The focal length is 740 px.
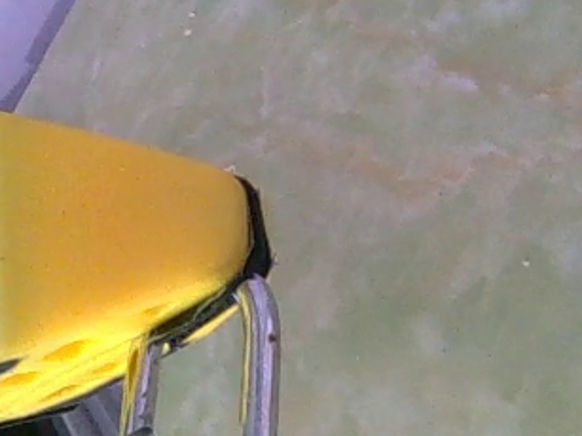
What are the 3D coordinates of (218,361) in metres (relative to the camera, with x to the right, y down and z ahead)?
(-0.031, 0.061, 0.311)

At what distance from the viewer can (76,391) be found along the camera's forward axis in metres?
0.131

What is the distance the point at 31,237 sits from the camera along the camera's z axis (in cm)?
9.3

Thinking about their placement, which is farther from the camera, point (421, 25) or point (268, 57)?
point (268, 57)

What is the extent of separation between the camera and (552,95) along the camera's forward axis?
0.832 feet

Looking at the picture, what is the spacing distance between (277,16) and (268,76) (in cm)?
3.6

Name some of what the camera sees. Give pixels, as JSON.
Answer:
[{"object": "shiny steel hoop", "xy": [262, 357]}]

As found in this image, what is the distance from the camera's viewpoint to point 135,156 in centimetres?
9.8

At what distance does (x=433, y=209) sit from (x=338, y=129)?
0.068 meters

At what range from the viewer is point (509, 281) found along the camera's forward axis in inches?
9.31

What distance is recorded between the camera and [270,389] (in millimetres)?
92

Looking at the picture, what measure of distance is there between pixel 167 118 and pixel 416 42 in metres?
0.163

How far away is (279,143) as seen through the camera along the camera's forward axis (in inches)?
13.39

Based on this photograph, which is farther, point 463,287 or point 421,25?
point 421,25

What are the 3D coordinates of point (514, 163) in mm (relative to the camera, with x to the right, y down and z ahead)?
(74, -17, 253)

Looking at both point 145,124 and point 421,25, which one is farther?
point 145,124

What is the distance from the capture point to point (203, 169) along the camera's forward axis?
0.101 metres

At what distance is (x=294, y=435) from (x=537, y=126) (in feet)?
0.449
